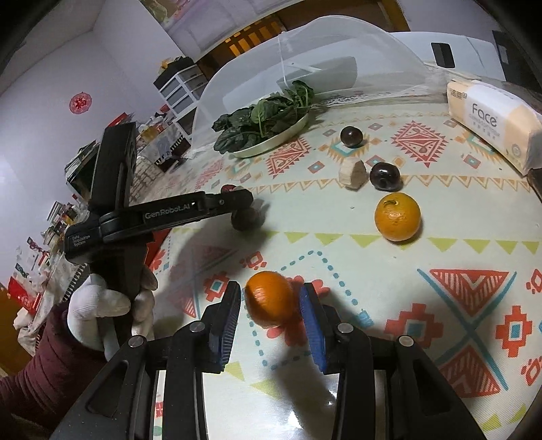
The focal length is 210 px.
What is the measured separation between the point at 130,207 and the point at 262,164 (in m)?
0.23

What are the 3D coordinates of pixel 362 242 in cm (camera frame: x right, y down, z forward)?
(7.0, 0.7, 14.3)

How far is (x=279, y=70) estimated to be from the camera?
40.9 cm

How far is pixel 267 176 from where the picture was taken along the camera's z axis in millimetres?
270

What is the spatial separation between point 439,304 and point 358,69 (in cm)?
39.5

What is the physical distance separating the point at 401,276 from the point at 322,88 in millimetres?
346

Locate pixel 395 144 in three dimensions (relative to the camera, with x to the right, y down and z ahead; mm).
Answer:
(146, -102, 189)

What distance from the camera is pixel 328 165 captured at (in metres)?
0.22

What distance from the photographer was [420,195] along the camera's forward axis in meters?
0.14

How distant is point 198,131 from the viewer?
546 millimetres

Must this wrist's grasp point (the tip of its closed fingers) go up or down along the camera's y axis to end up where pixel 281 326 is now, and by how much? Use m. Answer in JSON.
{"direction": "down", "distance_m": 0.028}

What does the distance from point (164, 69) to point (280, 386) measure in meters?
1.90

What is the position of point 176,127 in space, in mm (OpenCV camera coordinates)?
(-781, -910, 1483)

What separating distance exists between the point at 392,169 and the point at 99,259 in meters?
0.24

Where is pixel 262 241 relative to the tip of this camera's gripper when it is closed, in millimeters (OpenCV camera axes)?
(-7, -29, 68)

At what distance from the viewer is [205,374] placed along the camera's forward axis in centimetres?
13.2

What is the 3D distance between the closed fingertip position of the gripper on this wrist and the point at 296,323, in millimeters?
30

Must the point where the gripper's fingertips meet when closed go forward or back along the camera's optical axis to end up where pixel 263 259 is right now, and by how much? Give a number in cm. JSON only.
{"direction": "forward", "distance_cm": 5.3}

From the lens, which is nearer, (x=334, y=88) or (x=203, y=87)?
(x=334, y=88)

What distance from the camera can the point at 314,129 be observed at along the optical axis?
30.4 cm

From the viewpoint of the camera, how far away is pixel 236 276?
18.5 cm

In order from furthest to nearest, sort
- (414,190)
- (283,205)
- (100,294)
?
(283,205) → (414,190) → (100,294)

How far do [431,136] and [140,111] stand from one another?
2.29m

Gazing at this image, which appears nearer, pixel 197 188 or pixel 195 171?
pixel 197 188

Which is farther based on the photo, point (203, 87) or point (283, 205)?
point (203, 87)

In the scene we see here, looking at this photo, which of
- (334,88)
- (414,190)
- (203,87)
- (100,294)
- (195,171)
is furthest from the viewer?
(203,87)

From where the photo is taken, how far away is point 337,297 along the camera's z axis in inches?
5.03
